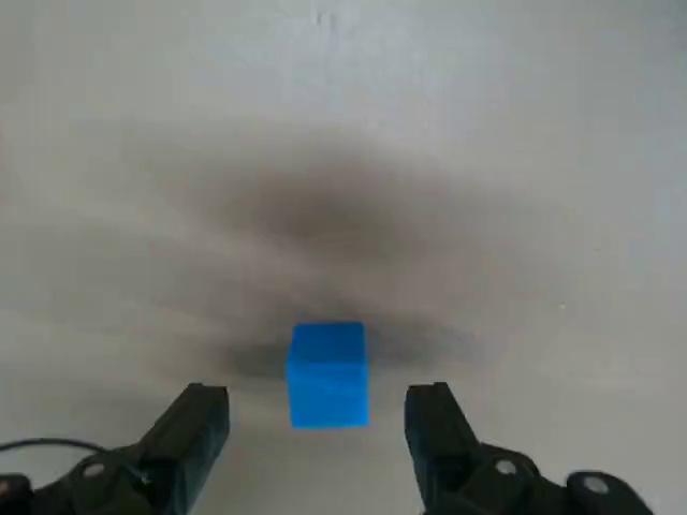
the blue block located at (330, 374)_width: 3 cm.
